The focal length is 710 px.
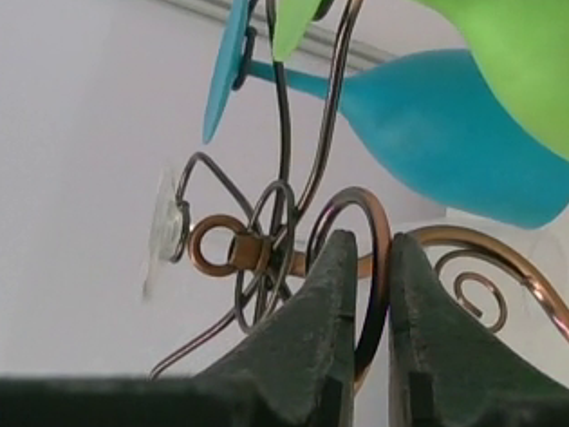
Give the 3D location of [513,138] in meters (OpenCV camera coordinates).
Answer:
(0.112, -0.036, 0.332)

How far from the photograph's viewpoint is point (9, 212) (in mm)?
807

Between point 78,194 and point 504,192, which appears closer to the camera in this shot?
point 504,192

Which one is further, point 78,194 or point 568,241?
point 78,194

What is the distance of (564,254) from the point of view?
0.607 metres

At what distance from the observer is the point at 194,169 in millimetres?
864

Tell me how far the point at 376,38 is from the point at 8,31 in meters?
0.428

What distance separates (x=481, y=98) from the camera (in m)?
0.332

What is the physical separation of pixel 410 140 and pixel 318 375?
0.271m

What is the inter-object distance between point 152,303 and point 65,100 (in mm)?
251

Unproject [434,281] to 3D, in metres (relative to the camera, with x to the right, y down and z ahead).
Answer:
(0.024, 0.011, 0.112)

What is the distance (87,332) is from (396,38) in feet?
1.614

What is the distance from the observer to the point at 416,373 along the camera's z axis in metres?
0.079

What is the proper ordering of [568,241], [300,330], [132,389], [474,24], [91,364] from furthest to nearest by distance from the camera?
[91,364]
[568,241]
[474,24]
[300,330]
[132,389]

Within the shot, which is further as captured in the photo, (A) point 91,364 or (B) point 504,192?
(A) point 91,364

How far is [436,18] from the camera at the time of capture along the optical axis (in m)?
0.788

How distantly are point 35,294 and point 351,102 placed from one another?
0.564 metres

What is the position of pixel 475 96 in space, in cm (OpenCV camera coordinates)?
(9.3, -5.6, 33.1)

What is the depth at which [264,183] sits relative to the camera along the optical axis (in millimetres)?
886

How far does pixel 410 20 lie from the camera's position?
80.4 cm

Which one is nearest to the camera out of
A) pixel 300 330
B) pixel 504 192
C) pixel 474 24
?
pixel 300 330

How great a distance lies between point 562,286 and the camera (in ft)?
1.954

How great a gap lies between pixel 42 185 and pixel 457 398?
0.803 m
